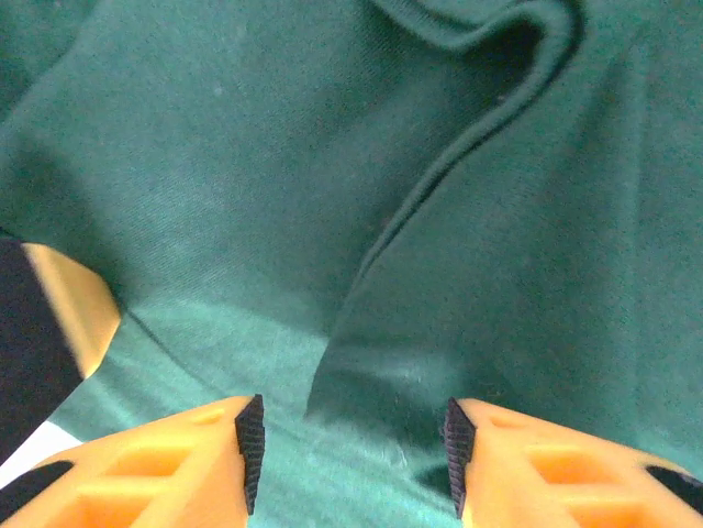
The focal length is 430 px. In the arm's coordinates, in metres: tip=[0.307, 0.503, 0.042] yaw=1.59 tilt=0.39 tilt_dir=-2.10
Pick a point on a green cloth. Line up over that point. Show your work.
Green cloth: pixel (220, 165)
Where the gripper would land: (376, 381)
Error right in the image ≈ -0.043 m
Error up in the image ≈ 0.052 m
Image right, in the arm's axes = (cos(yaw), sin(yaw)) = (cos(1.59), sin(1.59)) = (-0.019, 1.000)
Image up, in the arm's axes = (-sin(yaw), cos(yaw)) = (-1.000, -0.019)
Move = error right × image right + error up × image up = -0.043 × (-0.019, 1.000) + 0.052 × (-1.000, -0.019) = (-0.051, -0.044) m
Target = tip + move = (0.307, 0.503) + (-0.051, -0.044) = (0.256, 0.459) m
Length of the move = √((-0.051)² + (-0.044)²) = 0.067 m
Lined up to begin with (within 0.02 m)? 0.067 ≥ 0.02, so no
